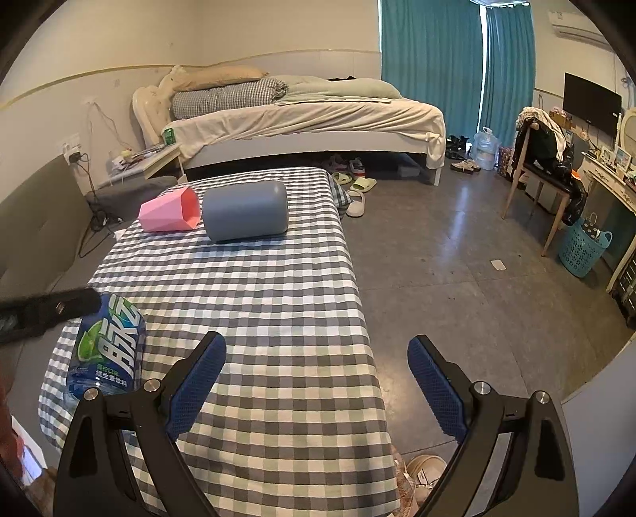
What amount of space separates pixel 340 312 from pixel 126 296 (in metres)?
0.265

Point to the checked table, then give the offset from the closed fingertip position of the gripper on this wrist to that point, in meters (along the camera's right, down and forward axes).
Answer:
[258, 294], offset (-0.060, -0.009, 0.109)

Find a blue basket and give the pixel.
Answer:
(584, 247)

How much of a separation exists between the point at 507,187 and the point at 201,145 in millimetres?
2645

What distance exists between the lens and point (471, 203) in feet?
4.762

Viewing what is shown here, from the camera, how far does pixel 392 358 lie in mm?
707

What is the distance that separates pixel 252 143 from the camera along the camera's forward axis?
1.394 metres

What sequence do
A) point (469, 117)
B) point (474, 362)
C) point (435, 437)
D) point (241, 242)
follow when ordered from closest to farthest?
1. point (241, 242)
2. point (435, 437)
3. point (474, 362)
4. point (469, 117)

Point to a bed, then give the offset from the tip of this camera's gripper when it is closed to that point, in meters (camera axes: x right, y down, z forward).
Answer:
[310, 119], offset (-0.046, -0.953, 1.197)

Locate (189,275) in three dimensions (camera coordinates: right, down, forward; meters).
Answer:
(-0.153, 0.009, 0.264)

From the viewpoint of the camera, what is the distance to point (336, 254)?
27.8 centimetres

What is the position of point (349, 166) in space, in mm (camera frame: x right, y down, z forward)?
(233, -741, 1681)

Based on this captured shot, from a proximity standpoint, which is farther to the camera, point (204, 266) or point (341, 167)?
point (341, 167)

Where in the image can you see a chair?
[545, 167]

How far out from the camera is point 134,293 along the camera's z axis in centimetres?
24.3

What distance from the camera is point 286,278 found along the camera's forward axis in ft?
0.834

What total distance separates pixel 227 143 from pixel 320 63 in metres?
1.816

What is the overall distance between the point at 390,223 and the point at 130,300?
1235 mm

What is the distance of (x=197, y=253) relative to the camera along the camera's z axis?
0.292m

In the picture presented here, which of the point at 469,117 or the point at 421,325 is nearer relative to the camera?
the point at 421,325

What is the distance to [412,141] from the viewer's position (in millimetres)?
1394
